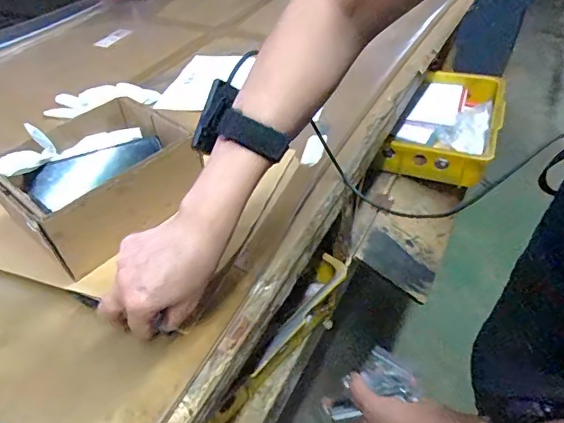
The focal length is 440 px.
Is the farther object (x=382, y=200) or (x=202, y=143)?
(x=382, y=200)

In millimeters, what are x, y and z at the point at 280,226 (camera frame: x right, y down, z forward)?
(-2, 19, 551)

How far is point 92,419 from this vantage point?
38.7 cm

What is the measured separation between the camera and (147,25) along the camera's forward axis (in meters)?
1.188

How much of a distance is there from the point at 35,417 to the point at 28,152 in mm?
292

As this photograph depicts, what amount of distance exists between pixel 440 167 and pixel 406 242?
0.555ft

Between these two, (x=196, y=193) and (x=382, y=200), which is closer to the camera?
(x=196, y=193)

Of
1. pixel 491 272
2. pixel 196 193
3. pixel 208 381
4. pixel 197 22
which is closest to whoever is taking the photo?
pixel 196 193

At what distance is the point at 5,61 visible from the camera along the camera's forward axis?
40.77 inches

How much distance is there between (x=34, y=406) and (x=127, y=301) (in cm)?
15.1

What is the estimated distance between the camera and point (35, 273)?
49.5 cm

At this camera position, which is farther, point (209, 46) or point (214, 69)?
point (209, 46)

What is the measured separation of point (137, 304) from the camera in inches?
14.26

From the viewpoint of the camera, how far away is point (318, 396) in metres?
1.200

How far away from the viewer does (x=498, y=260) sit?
1.329 m

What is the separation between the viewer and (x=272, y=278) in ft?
1.623

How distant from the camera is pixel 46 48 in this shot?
1105mm

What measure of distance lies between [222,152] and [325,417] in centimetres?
99.3

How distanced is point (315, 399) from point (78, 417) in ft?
2.985

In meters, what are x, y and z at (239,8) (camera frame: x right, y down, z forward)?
(-0.114, -0.546, 1.179)

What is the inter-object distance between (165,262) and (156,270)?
0.033ft

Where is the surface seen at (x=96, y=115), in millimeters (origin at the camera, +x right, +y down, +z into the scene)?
(-240, -125, 562)

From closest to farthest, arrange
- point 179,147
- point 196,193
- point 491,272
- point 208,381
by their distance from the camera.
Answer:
point 196,193
point 208,381
point 179,147
point 491,272
